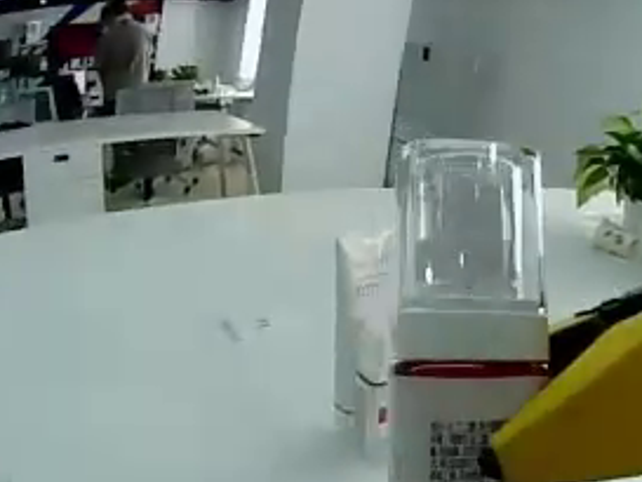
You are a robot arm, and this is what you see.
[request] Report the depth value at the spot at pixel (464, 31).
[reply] It's roughly 315.6 centimeters from the lens.
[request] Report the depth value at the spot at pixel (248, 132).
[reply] It's roughly 239.4 centimeters from the lens.
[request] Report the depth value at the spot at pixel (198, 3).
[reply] It's roughly 589.1 centimeters from the lens.
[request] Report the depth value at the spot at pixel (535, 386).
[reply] It's roughly 7.7 centimeters from the lens.
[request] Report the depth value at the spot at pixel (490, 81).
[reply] It's roughly 299.5 centimeters from the lens.
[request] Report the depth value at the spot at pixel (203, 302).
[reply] It's roughly 63.7 centimeters from the lens.
